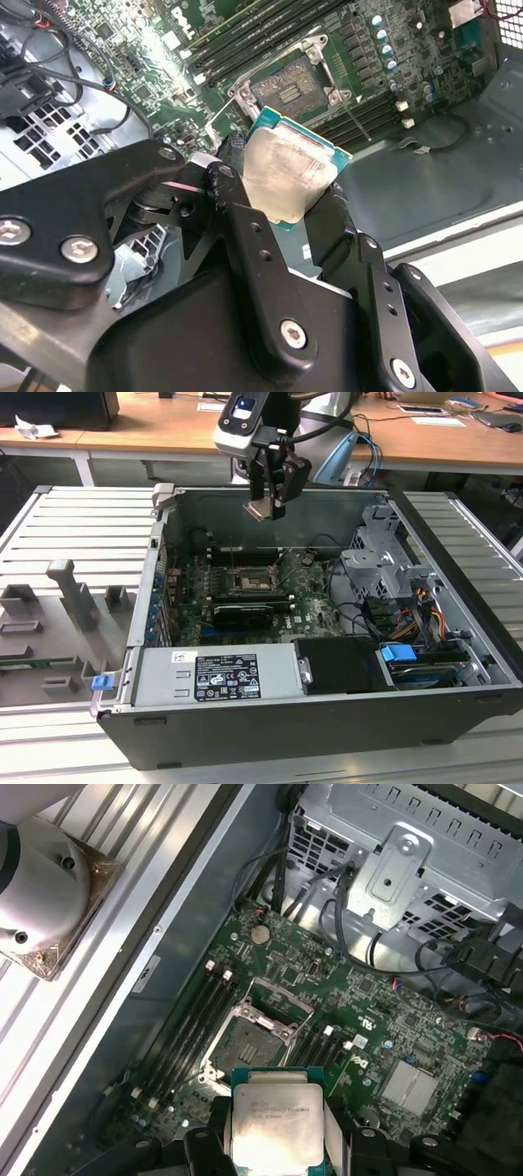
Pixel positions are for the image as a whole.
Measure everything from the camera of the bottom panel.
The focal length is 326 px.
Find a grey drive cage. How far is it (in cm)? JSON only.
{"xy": [409, 858], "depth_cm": 26.5}
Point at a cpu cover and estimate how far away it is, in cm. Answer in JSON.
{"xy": [277, 998], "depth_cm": 34.0}
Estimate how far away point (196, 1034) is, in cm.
33.6
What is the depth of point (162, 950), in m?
0.233
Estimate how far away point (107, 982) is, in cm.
19.3
